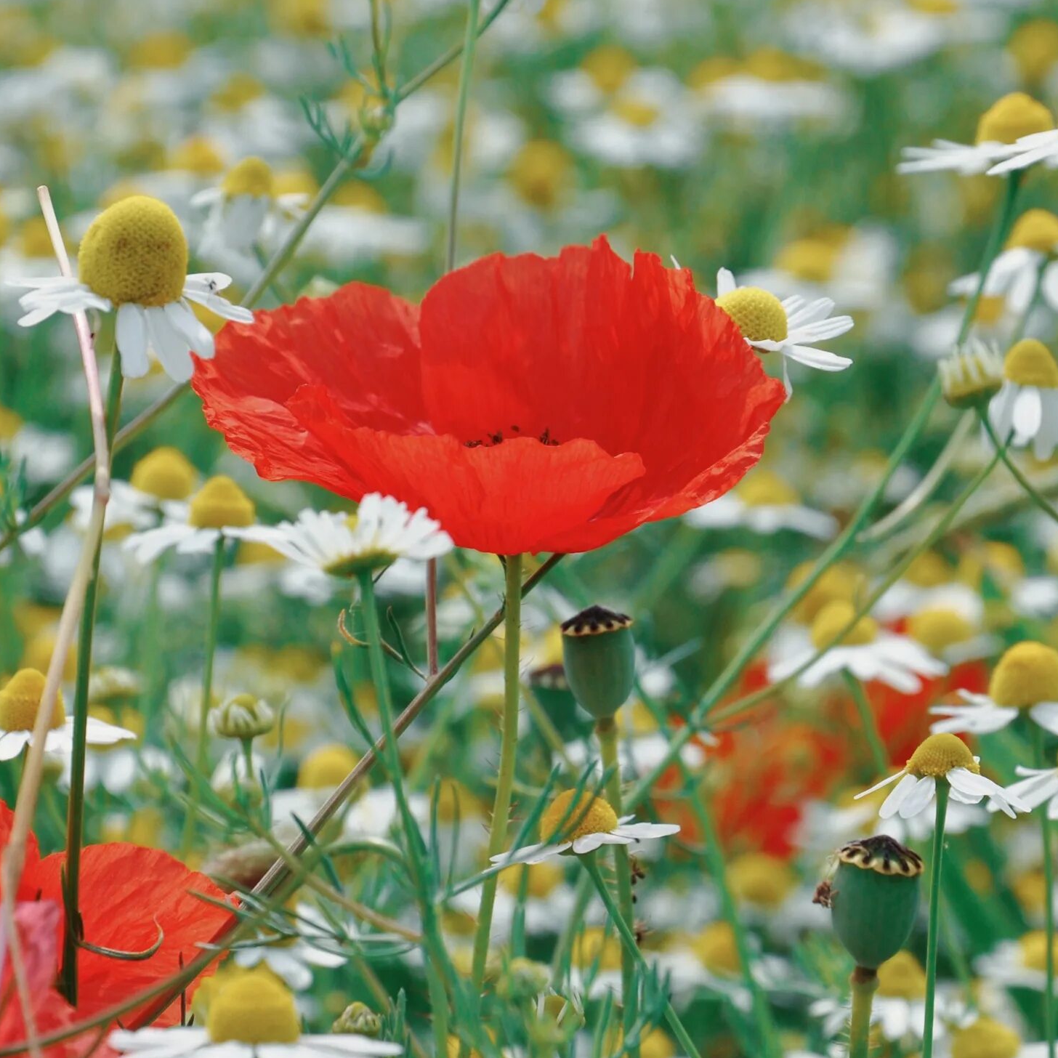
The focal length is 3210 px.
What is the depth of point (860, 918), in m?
0.383
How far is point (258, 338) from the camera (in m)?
0.389
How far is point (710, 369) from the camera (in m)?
0.380
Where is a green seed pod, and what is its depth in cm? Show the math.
Pixel: (875, 899)
Edge pixels: (868, 968), (879, 833)
Size in pixels = √((879 - 868)² + (968 - 833)²) = 135 px
True size ≈ 1.6 cm
Distance from the camera = focal length × true size / size in pixels = 3210 × 1.6 / 135 = 38.0 cm
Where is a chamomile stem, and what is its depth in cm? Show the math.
Pixel: (77, 718)
Edge pixels: (70, 999), (110, 351)
Size in pixels = √((110 - 70)² + (999 - 351)²) = 649 px
True size ≈ 7.2 cm
Distance from the camera = focal length × true size / size in pixels = 3210 × 7.2 / 649 = 35.6 cm
